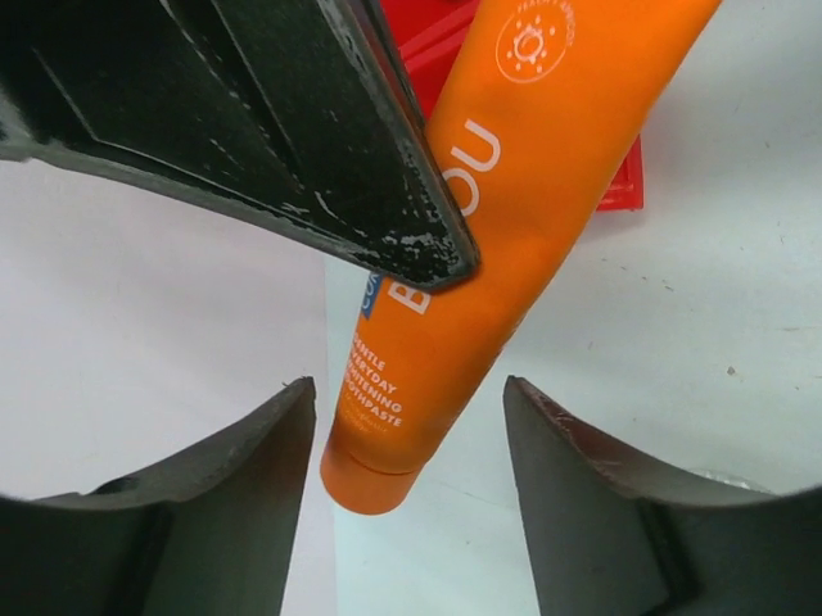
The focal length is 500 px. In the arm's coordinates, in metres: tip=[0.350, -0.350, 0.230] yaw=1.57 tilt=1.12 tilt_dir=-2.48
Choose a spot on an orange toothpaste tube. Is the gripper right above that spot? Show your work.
Orange toothpaste tube: pixel (555, 84)
Going straight down, the gripper lands at: (710, 319)
Offset right in the image ≈ 0.066 m (measured parallel to the ground, though from here the point appears left of the landing spot)
Offset up in the image ≈ 0.061 m
Image right, in the arm's axes = (cos(yaw), sin(yaw)) = (cos(1.57), sin(1.57)) = (0.001, 1.000)
Image up, in the arm's axes = (-sin(yaw), cos(yaw)) = (-1.000, 0.001)
Move = offset right × image right + offset up × image up = 0.066 × (0.001, 1.000) + 0.061 × (-1.000, 0.001) = (-0.061, 0.066) m
Target = tip + move = (0.350, -0.350) + (-0.061, 0.066) = (0.289, -0.284) m
Distance to move = √((-0.061)² + 0.066²) = 0.090 m
Lined up (within 0.02 m)? 0.090 ≥ 0.02, so no
